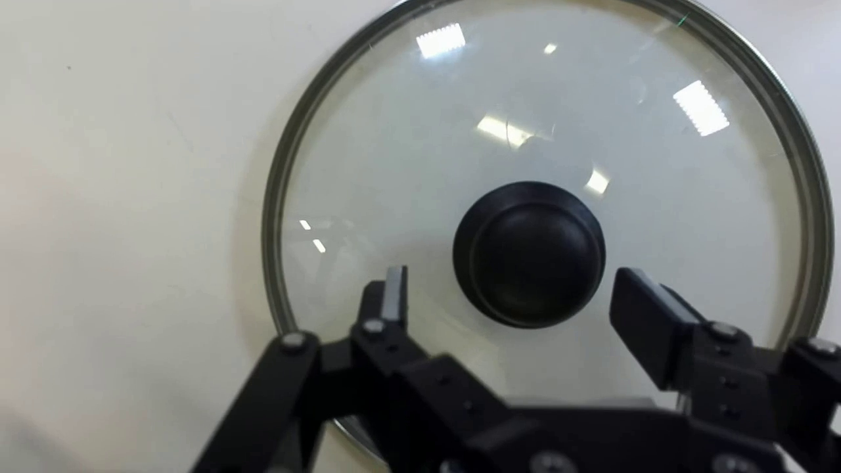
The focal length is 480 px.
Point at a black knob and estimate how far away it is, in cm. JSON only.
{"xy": [529, 238], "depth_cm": 18.8}
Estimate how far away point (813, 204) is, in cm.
20.9
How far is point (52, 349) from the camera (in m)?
0.262
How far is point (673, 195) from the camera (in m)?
0.217
